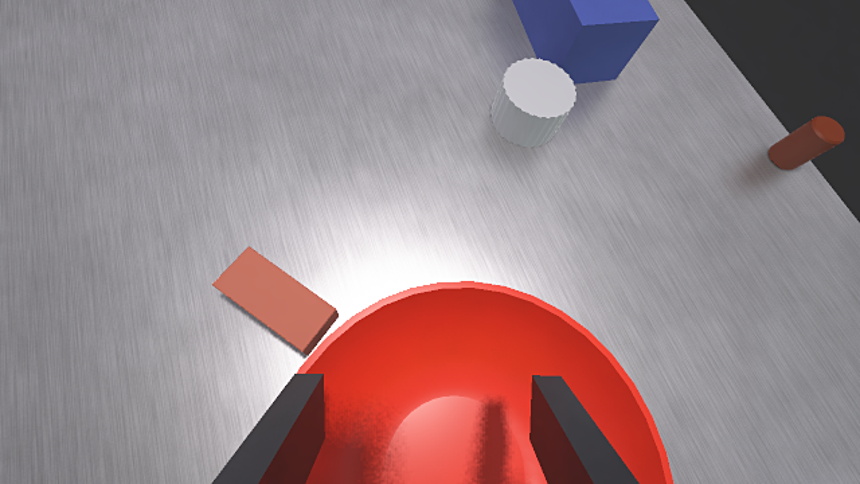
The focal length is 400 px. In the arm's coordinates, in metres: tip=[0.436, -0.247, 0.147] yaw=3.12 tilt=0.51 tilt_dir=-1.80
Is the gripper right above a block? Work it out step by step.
Block: at (277, 300)
Where the gripper would land: (414, 405)
Offset right in the picture: about -0.066 m
Offset up in the picture: about 0.045 m
Picture right, in the arm's axes = (cos(yaw), sin(yaw)) = (cos(3.12), sin(3.12)) = (-1.000, 0.022)
Picture up, in the arm's axes = (-sin(yaw), cos(yaw)) = (-0.022, -1.000)
Move = offset right * picture right + offset up * picture up = -0.066 * (-1.000, 0.022) + 0.045 * (-0.022, -1.000) = (0.065, -0.046) m
Target = tip + move = (0.436, -0.247) + (0.065, -0.046) = (0.501, -0.293) m
Distance to move = sqrt(0.065^2 + (-0.046)^2) = 0.080 m
Lined up (within 0.02 m)? 0.080 >= 0.02, so no
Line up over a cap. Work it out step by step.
Cap: at (532, 102)
Where the gripper would land: (414, 405)
Offset right in the picture: about 0.063 m
Offset up in the picture: about 0.164 m
Picture right, in the arm's axes = (cos(yaw), sin(yaw)) = (cos(3.12), sin(3.12)) = (-1.000, 0.022)
Picture up, in the arm's axes = (-sin(yaw), cos(yaw)) = (-0.022, -1.000)
Move = offset right * picture right + offset up * picture up = 0.063 * (-1.000, 0.022) + 0.164 * (-0.022, -1.000) = (-0.067, -0.163) m
Target = tip + move = (0.436, -0.247) + (-0.067, -0.163) = (0.369, -0.410) m
Distance to move = sqrt((-0.067)^2 + (-0.163)^2) = 0.176 m
Lined up before the move (within 0.02 m)? 0.176 >= 0.02, so no
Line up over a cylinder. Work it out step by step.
Cylinder: at (806, 143)
Where the gripper would land: (414, 405)
Offset right in the picture: about 0.245 m
Offset up in the picture: about 0.155 m
Picture right, in the arm's axes = (cos(yaw), sin(yaw)) = (cos(3.12), sin(3.12)) = (-1.000, 0.022)
Picture up, in the arm's axes = (-sin(yaw), cos(yaw)) = (-0.022, -1.000)
Move = offset right * picture right + offset up * picture up = 0.245 * (-1.000, 0.022) + 0.155 * (-0.022, -1.000) = (-0.248, -0.150) m
Target = tip + move = (0.436, -0.247) + (-0.248, -0.150) = (0.188, -0.397) m
Distance to move = sqrt((-0.248)^2 + (-0.150)^2) = 0.290 m
Lined up before the move (within 0.02 m)? 0.290 >= 0.02, so no
